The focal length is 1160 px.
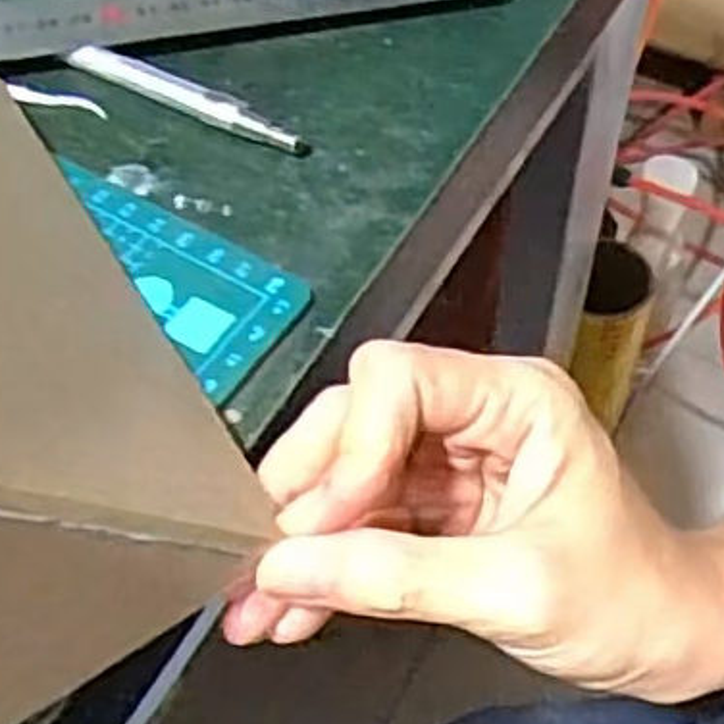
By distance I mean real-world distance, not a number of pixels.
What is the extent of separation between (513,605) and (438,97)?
6.56 inches

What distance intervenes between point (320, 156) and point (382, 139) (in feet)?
0.065

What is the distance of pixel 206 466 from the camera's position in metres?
0.256

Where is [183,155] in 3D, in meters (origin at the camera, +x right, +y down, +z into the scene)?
(-0.052, -0.061, 0.345)

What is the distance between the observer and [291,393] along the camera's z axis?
0.962ft

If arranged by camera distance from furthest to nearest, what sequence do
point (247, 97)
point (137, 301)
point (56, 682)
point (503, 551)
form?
point (247, 97), point (137, 301), point (503, 551), point (56, 682)

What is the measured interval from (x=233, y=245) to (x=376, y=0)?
11.0 centimetres

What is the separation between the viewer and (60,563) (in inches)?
8.45

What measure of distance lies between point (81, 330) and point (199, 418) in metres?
0.034

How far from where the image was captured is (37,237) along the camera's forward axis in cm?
28.6

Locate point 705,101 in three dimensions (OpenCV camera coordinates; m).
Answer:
(0.391, -0.297, 1.285)

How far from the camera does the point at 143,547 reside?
0.228 metres

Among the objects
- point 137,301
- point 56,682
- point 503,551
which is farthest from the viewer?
point 137,301

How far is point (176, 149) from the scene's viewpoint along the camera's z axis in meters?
0.346

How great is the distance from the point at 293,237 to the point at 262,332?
36 mm

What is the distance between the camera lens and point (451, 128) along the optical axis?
13.71 inches

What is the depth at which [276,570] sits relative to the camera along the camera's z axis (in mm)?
257

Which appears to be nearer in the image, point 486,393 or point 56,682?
point 56,682

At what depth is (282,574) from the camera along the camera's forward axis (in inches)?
10.11

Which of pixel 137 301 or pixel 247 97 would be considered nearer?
pixel 137 301

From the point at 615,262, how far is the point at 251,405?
657 millimetres

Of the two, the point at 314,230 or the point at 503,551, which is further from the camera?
the point at 314,230

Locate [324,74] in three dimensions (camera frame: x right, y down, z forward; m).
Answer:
(-0.012, -0.091, 0.366)
